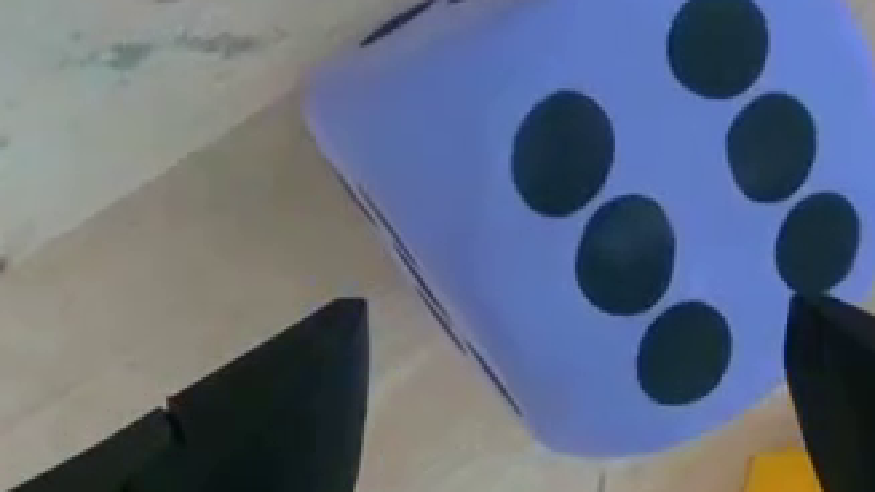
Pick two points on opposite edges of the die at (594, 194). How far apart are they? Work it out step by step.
Real size ≈ 7.8 cm
Edge pixels: (430, 306), (852, 19)
Size in pixels = √((852 − 430)² + (306 − 19)²) = 510 px
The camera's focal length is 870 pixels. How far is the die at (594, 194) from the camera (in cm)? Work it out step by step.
Distance = focal length × real size ÷ size in pixels = 870 × 7.8 ÷ 510 = 13.3 cm
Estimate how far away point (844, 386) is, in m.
0.09
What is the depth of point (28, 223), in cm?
16.8
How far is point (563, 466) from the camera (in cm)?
21.9
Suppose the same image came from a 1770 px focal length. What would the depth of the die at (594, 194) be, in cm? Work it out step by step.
Distance = focal length × real size ÷ size in pixels = 1770 × 7.8 ÷ 510 = 27.1 cm
